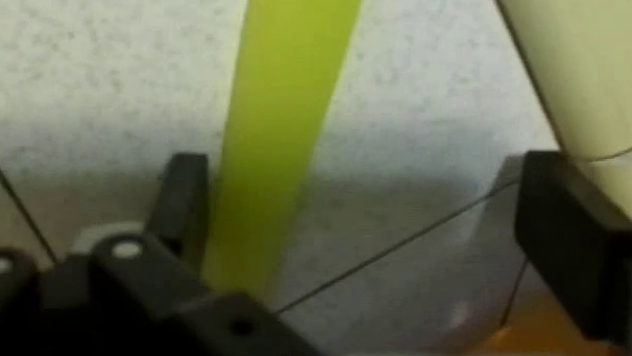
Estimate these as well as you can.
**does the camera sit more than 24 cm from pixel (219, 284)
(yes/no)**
No.

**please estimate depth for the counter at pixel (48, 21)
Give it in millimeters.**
144 mm.

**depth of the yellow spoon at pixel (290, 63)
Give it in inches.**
6.1 in.

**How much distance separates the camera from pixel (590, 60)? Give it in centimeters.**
16.2 cm.

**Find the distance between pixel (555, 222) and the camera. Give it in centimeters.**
16.2 cm.

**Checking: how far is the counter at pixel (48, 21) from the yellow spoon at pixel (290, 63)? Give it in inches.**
1.9 in.

